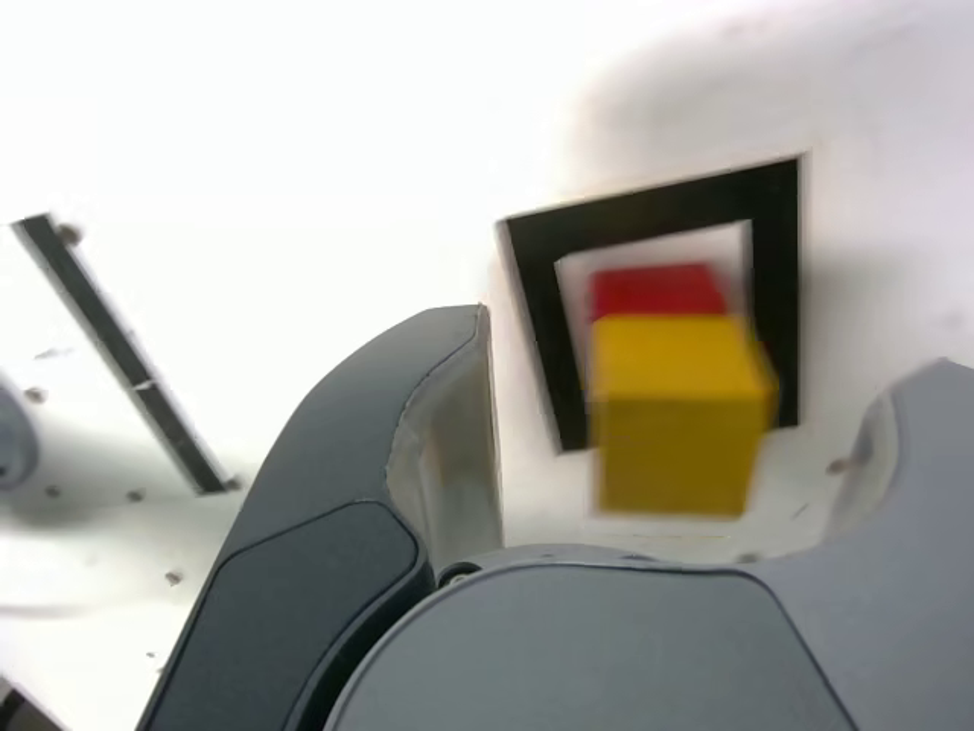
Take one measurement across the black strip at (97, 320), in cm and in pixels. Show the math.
Actual span ≈ 14.7 cm
Edges: (28, 220), (216, 491)
Apparent span = √((216 - 28)² + (491 - 220)²) = 330 px
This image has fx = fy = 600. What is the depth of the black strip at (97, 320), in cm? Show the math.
Depth = focal length · actual span / apparent span = 600 · 14.7 / 330 = 26.7 cm
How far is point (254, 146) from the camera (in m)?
0.204
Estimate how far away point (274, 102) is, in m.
0.195
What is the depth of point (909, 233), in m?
0.187
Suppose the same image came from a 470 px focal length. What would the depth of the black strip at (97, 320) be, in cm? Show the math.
Depth = focal length · actual span / apparent span = 470 · 14.7 / 330 = 20.9 cm
